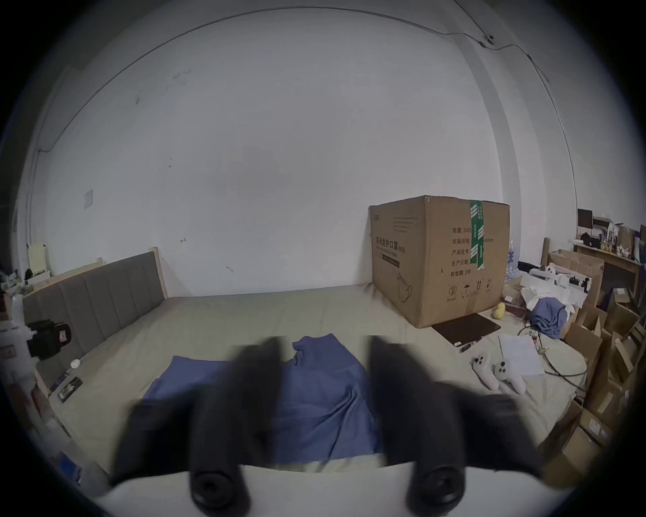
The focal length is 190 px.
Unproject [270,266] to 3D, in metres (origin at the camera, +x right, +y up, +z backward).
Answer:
(-0.328, -0.048, -1.168)

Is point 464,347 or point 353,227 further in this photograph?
point 353,227

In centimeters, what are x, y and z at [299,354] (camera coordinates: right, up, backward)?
(-7.4, -30.2, -55.5)

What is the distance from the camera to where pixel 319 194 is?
3.632 ft

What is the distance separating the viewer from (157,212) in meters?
1.018

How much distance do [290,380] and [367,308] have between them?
52.7cm

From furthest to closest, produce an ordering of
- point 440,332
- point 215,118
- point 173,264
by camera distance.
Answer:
point 173,264 → point 215,118 → point 440,332

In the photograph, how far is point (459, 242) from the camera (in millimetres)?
592

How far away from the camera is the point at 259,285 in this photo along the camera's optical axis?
1.185 m

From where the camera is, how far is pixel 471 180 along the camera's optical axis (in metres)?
1.147

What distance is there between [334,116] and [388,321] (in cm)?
120.8

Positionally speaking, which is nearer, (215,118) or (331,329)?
(331,329)

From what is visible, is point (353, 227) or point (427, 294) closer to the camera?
point (427, 294)

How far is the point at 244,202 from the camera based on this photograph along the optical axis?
107.8 centimetres

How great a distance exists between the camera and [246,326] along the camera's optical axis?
75.1 cm

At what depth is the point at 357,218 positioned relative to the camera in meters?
1.154

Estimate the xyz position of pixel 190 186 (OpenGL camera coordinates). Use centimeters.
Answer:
(-87.7, 47.8, -101.7)

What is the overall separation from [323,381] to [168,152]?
1635 millimetres

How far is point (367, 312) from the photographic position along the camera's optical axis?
82.7cm

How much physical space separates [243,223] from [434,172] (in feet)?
4.358

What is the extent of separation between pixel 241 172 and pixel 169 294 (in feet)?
3.436

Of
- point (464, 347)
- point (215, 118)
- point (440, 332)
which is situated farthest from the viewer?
point (215, 118)

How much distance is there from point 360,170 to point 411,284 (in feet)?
2.504
